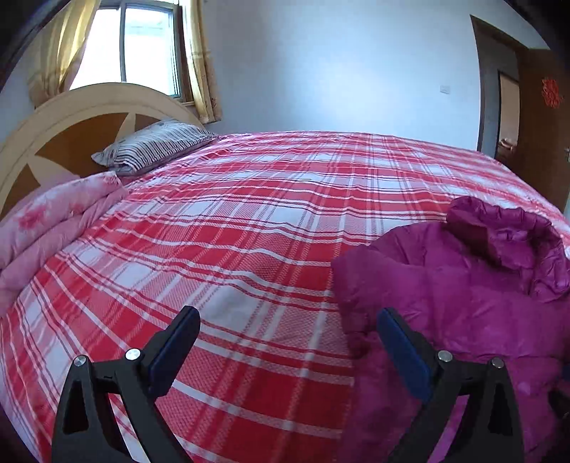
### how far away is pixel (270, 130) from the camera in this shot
About 194.5 centimeters

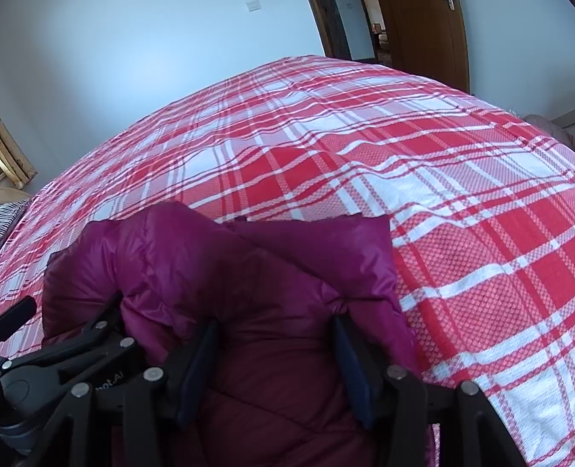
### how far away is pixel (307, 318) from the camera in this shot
About 10.7 centimeters

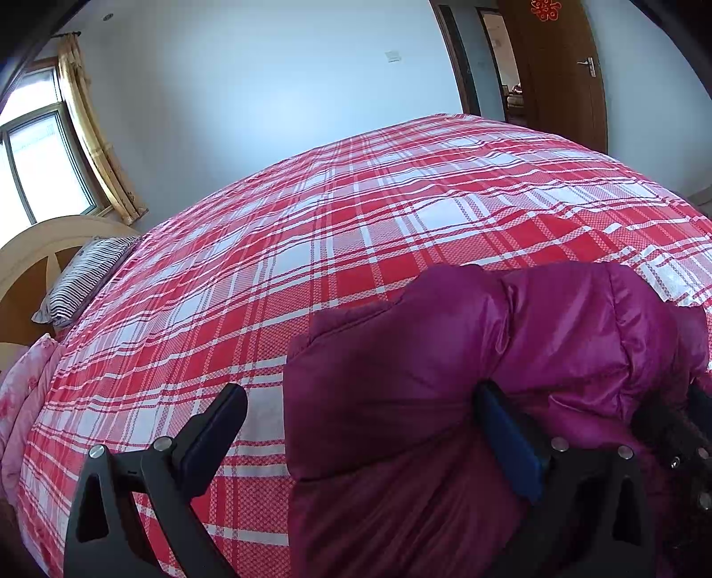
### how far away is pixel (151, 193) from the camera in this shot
About 166.8 centimeters

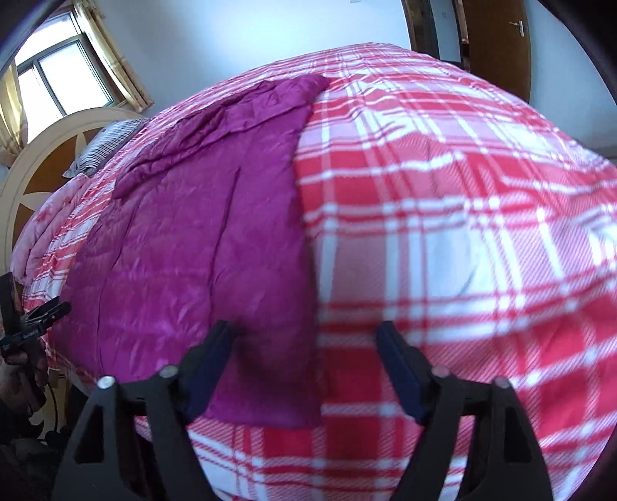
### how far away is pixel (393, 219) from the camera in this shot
About 13.5 centimeters

